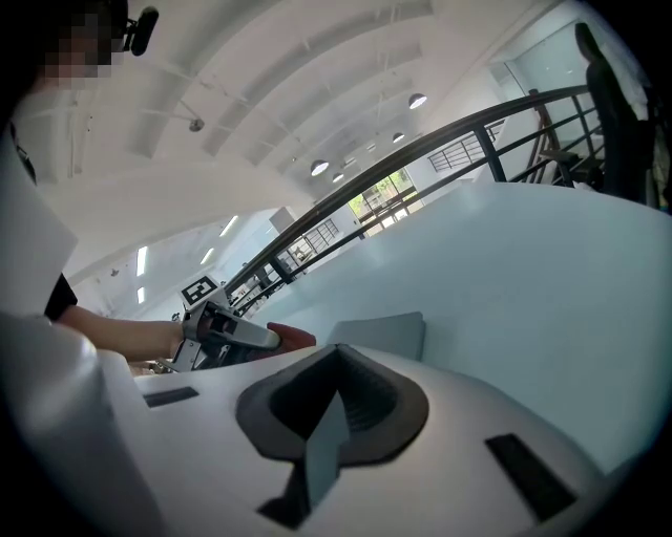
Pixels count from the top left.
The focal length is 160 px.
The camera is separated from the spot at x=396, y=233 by 55cm.
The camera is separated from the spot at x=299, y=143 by 388cm.
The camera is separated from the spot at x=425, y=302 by 21cm.
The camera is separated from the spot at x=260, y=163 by 378cm.
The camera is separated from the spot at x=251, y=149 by 311cm.
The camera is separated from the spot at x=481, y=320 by 13cm.
